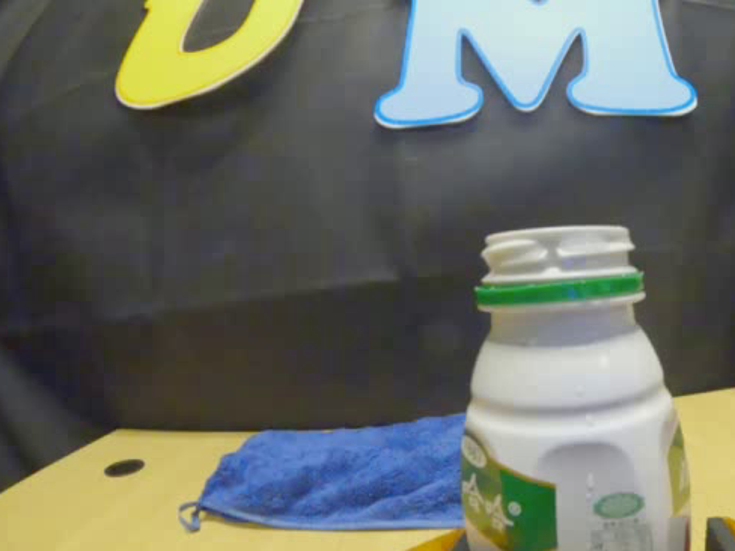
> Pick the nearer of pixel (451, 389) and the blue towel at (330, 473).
It's the blue towel at (330, 473).
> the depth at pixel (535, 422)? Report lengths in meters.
That's 0.088 meters.
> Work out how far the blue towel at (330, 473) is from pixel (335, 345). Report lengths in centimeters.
Estimated: 21.5 centimeters.
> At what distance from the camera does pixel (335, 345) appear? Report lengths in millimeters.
577 millimeters, roughly.
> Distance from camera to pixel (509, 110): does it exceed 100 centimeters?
No
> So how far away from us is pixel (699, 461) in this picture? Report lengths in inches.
That's 12.6 inches.
